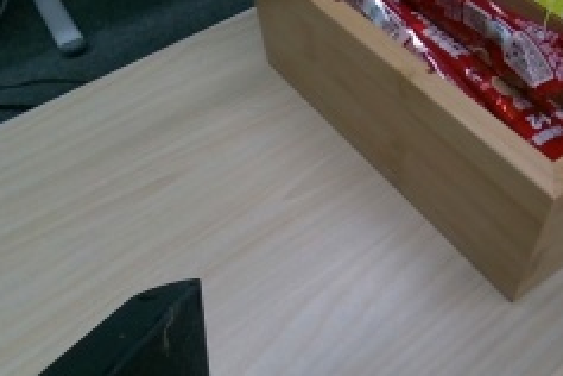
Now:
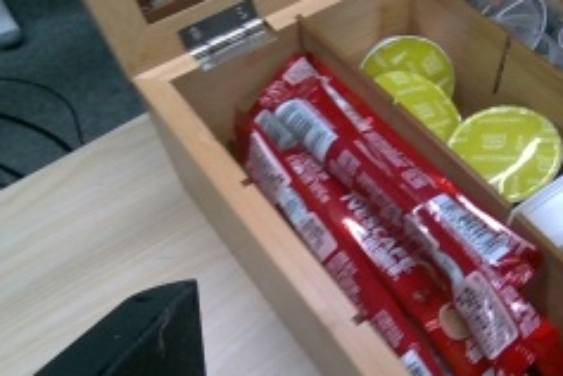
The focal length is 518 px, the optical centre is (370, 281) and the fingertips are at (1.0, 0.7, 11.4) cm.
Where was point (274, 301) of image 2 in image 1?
[349, 130]
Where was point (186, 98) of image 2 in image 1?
out of view
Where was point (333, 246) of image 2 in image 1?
[408, 34]
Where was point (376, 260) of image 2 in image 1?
[441, 46]
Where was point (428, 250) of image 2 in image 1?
[482, 27]
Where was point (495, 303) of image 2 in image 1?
[535, 51]
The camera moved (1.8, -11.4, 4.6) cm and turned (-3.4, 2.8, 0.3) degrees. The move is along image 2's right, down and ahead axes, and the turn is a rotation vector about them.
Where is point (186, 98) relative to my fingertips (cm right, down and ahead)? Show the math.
Match in image 1: out of view, so can't triangulate
Depth by eye ≈ 23.0 cm
Right of the camera = (x − centre x) × depth ÷ focal length = (186 − 370) × 23.0 ÷ 518 = -8.2 cm
Down from the camera = (y − centre y) × depth ÷ focal length = (98 − 281) × 23.0 ÷ 518 = -8.1 cm
From the fingertips = (right, down, depth) − fingertips = (-8.2, -8.1, 23.0) − (1.0, 0.7, 11.4) = (-9.2, -8.8, 11.6) cm
Between the fingers? no
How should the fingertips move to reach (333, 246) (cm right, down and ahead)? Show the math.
Match in image 1: (408, 34)
Lens distortion: small
Without the rotation = (408, 34) rotated by (3.4, -2.8, -0.3) degrees = (382, -4)
Disparity in y = -4 − 246 = -250 px
Pixels from centre = -4 − 281 = -285 px
Depth = (focal length × move down − pixels from centre × move ahead) ÷ disparity = (518 × (-11.4) − (-285) × 4.6) ÷ (-250) = (-5905.2 − (-1311)) ÷ (-250) = -4594.2 ÷ (-250) = 18.4 cm
Right of the camera = (x − centre x) × depth ÷ focal length = (333 − 370) × 18.4 ÷ 518 = -1.3 cm
Down from the camera = (y − centre y) × depth ÷ focal length = (246 − 281) × 18.4 ÷ 518 = -1.2 cm
From the fingertips = (right, down, depth) − fingertips = (-1.3, -1.2, 18.4) − (1.0, 0.7, 11.4) = (-2.3, -1.9, 7.0) cm
Between the fingers? no
